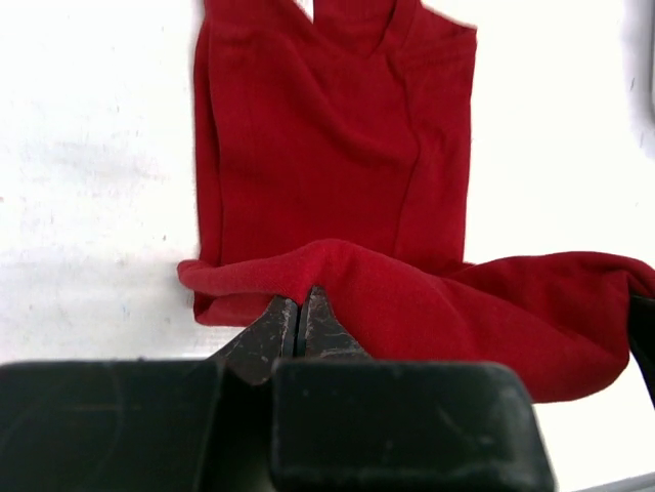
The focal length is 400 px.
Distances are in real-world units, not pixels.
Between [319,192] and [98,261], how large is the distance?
0.155 meters

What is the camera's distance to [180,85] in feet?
0.879

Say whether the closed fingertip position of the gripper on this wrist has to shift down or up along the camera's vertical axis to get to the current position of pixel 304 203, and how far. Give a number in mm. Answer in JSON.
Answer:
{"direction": "up", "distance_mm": 50}

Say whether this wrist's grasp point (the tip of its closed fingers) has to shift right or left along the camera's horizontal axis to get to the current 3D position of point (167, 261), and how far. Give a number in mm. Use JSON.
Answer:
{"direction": "left", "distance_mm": 97}

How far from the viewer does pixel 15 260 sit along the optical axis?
0.786 ft

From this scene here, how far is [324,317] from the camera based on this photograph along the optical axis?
10.8 cm

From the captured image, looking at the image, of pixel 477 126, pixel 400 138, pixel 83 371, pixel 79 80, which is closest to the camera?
pixel 83 371

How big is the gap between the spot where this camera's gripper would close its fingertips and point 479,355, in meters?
0.089

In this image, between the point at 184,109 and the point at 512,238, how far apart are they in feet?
0.980

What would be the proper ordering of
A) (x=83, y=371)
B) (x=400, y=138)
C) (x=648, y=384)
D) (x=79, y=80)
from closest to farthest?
1. (x=83, y=371)
2. (x=648, y=384)
3. (x=79, y=80)
4. (x=400, y=138)

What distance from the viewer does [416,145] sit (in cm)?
31.8

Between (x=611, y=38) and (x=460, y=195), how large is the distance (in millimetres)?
257

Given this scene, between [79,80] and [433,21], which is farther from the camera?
[433,21]

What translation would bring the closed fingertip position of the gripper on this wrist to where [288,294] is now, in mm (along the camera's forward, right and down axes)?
(-19, -5, -2)

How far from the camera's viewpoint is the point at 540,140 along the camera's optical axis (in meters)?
0.377

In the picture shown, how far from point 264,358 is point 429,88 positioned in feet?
0.992

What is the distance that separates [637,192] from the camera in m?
0.425

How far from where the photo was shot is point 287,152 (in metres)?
0.285

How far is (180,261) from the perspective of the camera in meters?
0.272

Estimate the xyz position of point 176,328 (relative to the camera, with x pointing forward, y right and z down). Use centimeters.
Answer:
(27.2, -9.7, 5.3)

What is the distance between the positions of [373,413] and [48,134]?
0.284 meters

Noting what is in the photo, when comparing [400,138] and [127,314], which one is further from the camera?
[400,138]

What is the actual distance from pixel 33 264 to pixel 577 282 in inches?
12.08

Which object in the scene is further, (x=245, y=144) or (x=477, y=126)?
(x=477, y=126)

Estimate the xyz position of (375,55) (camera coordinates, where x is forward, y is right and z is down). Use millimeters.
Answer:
(309, 43, -150)

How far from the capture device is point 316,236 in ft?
0.963

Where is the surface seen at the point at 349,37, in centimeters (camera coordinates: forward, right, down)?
(30.1, 2.2, -16.0)
